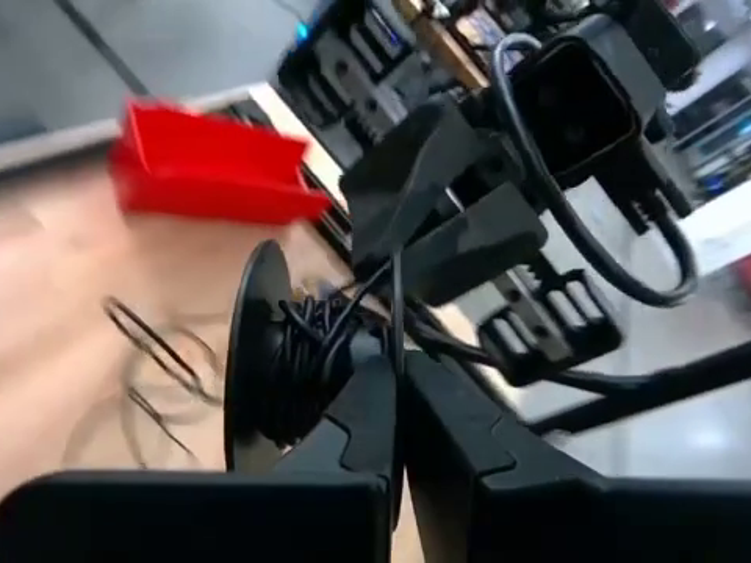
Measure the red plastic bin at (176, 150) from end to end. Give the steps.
Physical size ~ 27.6 cm
Edges: (110, 154), (300, 170)
Apparent size = sqrt((300 - 110)**2 + (170 - 154)**2) = 191 px
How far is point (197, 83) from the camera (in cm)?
209.2
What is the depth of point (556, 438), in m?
0.810
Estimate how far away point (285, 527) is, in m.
0.036
